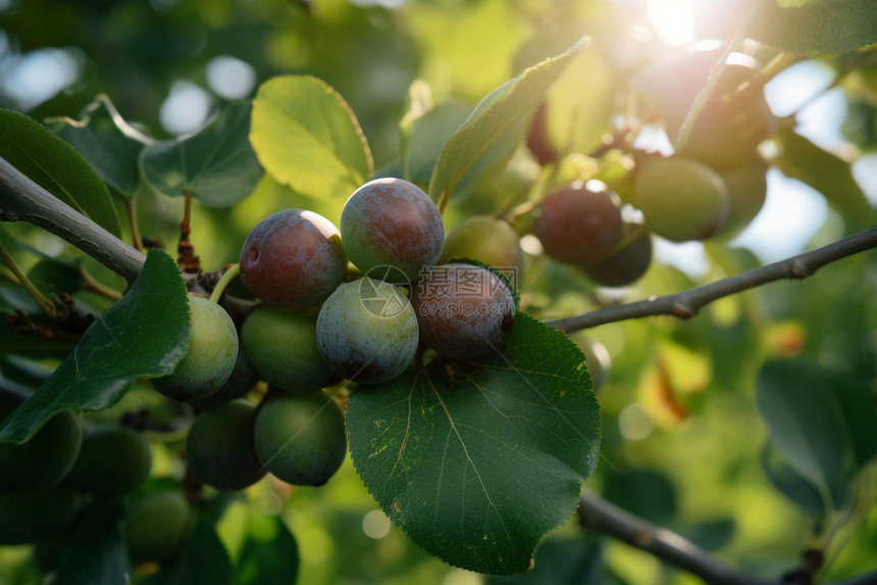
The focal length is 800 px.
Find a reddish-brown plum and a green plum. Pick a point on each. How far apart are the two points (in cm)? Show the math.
Reddish-brown plum: pixel (293, 258), depth ≈ 23.4 cm
Green plum: pixel (203, 354), depth ≈ 22.0 cm
Gap in the image plane ≈ 3.5 cm
Depth gap = 23.4 − 22.0 = 1.4 cm
Straight-line distance = √(gap in the image plane² + depth gap²) = √(3.5² + 1.4²) = 3.8 cm
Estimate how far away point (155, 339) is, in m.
0.214
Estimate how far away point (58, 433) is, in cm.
28.5
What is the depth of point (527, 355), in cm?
24.6
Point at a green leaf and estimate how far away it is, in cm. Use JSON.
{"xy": [480, 448], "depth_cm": 23.8}
